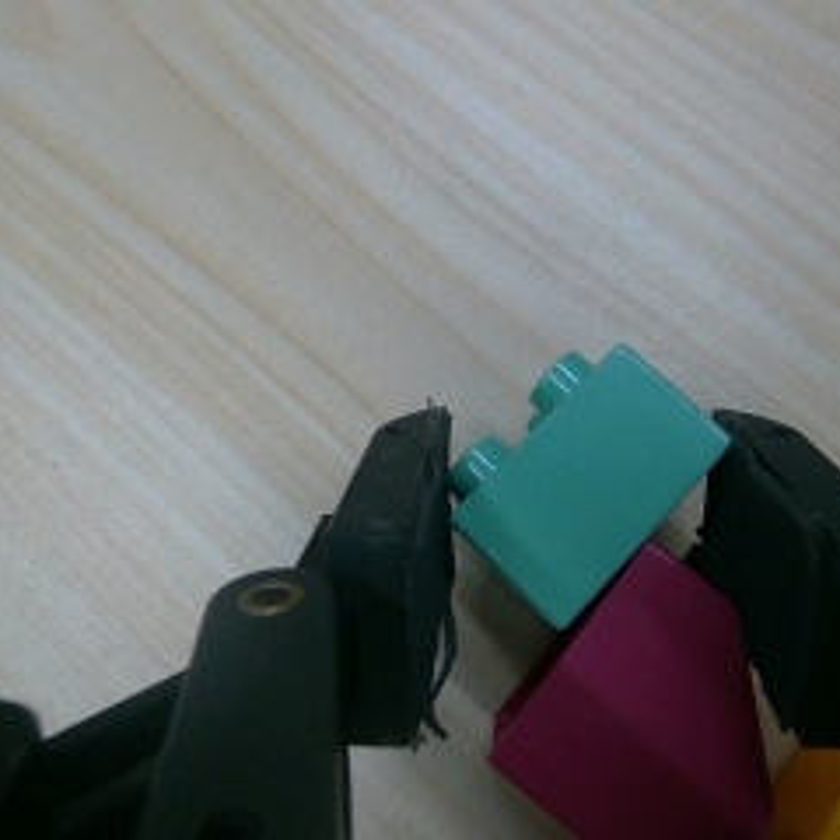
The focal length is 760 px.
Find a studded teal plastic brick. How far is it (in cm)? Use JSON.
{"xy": [586, 481], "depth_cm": 8.8}
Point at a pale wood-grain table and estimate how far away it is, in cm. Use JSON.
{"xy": [124, 229], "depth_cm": 13.5}
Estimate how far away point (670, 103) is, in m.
0.142
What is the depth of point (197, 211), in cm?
13.6
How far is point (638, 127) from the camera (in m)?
0.140
